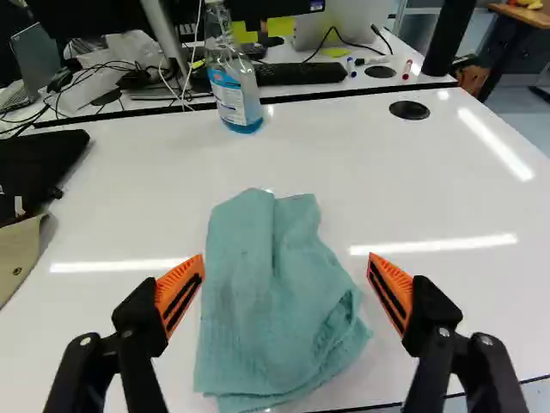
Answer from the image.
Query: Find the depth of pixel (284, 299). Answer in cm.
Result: 22.0 centimetres
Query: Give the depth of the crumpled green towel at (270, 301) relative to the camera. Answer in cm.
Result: 21.5 centimetres
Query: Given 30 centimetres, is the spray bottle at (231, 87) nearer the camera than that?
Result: no
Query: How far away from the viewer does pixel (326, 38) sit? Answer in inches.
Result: 28.5 inches
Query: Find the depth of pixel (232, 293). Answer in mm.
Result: 219 millimetres
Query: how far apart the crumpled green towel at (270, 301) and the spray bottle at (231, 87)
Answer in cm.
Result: 38.9 centimetres
